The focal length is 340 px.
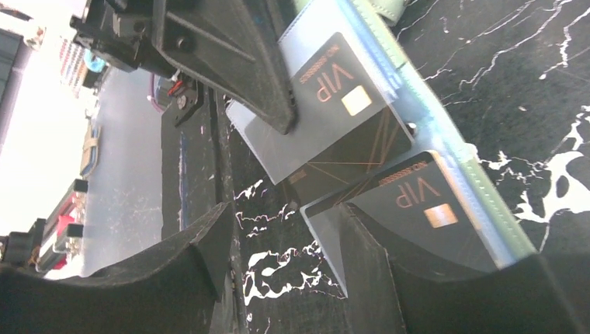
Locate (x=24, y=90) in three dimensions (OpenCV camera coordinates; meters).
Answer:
(-1.745, -0.493, 2.113)

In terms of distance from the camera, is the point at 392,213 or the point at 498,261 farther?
the point at 392,213

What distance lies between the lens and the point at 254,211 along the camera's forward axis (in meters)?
0.31

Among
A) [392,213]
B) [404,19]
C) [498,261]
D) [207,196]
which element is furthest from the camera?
[207,196]

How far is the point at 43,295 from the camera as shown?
39mm

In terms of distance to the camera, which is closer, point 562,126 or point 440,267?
point 440,267

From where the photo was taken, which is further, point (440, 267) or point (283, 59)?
point (283, 59)

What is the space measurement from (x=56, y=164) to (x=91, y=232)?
1.65 meters

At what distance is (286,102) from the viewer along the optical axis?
0.498 feet

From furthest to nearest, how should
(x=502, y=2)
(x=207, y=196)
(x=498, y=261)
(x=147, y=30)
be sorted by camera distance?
(x=207, y=196) → (x=502, y=2) → (x=147, y=30) → (x=498, y=261)

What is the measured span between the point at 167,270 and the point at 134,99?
2.162 ft

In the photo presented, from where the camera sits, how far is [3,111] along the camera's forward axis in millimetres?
2028

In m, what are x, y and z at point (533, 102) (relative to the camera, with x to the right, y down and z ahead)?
(0.119, -0.032, 0.169)

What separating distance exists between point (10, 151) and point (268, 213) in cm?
225.2

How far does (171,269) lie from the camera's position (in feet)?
0.24

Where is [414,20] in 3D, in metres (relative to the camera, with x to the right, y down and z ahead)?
(0.082, -0.100, 0.230)

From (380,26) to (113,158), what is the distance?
2.193 ft

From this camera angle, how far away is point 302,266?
0.25 m

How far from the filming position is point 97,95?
0.89 meters

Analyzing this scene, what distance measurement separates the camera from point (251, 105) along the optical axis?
163 millimetres

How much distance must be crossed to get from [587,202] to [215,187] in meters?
0.31

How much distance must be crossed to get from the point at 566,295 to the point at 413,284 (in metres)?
0.03

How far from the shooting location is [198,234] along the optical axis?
0.10m
